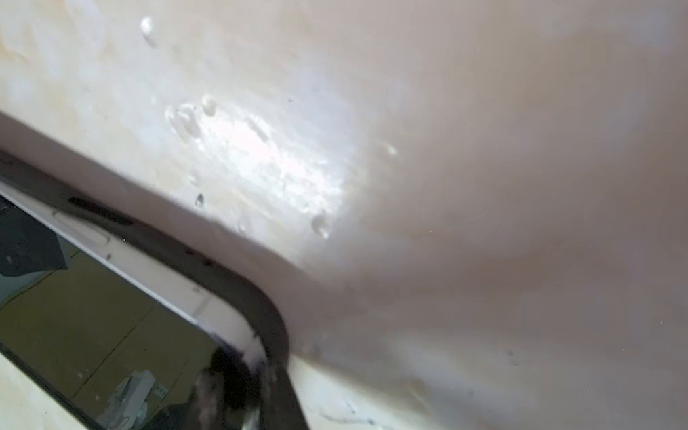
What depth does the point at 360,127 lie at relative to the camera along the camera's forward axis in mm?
80

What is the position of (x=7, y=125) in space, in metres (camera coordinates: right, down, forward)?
(-0.095, -0.022, 0.111)

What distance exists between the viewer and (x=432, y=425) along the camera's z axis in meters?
0.104

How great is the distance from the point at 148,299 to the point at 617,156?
9.3 cm

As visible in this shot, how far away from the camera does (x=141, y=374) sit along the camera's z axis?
0.394ft

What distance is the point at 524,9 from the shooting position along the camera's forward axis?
0.065 metres

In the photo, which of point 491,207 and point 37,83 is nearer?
point 491,207

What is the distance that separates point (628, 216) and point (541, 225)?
0.010 meters

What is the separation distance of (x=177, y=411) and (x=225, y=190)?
0.199ft

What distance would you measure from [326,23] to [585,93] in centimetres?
3.8

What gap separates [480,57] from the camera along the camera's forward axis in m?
0.070

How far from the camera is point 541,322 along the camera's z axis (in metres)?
0.086

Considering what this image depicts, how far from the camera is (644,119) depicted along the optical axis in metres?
0.068

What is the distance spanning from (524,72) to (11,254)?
137mm

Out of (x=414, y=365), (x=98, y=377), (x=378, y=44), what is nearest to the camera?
(x=378, y=44)

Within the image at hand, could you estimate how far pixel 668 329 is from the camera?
80 mm

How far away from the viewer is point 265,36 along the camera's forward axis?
77mm

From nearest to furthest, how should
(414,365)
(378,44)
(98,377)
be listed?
1. (378,44)
2. (414,365)
3. (98,377)

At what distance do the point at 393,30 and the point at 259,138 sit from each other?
32 mm

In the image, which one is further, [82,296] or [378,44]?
[82,296]

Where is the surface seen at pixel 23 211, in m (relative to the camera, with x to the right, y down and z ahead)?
(-0.086, 0.000, 0.110)

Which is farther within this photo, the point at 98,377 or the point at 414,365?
the point at 98,377

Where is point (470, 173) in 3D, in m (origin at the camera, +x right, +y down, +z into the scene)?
(0.019, -0.007, 0.078)
